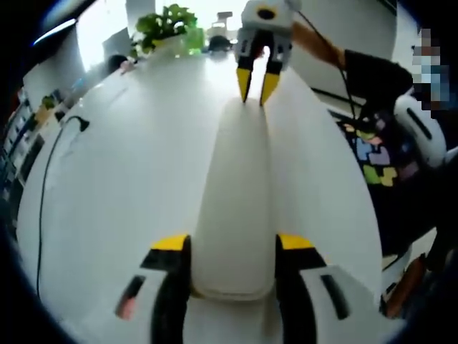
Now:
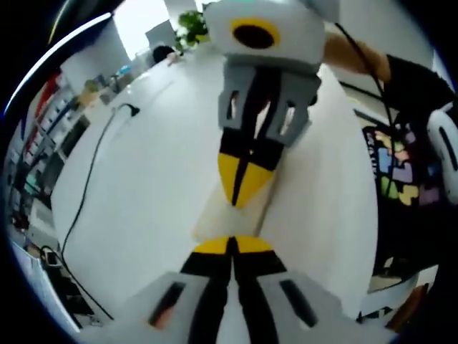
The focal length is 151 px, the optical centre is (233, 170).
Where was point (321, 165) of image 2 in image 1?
[304, 162]
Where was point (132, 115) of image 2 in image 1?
[82, 129]
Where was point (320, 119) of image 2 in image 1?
[290, 115]
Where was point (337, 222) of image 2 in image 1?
[336, 218]
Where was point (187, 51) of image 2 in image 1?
[141, 59]
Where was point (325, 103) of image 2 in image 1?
[292, 99]
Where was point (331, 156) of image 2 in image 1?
[312, 151]
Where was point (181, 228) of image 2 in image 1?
hidden
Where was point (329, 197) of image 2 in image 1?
[321, 194]
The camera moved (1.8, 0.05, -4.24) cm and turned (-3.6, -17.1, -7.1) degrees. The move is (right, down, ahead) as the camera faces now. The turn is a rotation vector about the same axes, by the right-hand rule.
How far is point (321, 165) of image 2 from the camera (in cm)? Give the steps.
Match in image 1: (304, 162)
Lens distortion: too large to triangulate
Estimated depth ≈ 18.5 cm
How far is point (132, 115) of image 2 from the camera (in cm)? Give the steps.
Match in image 1: (82, 129)
Lens distortion: too large to triangulate
Estimated depth ≈ 37.1 cm
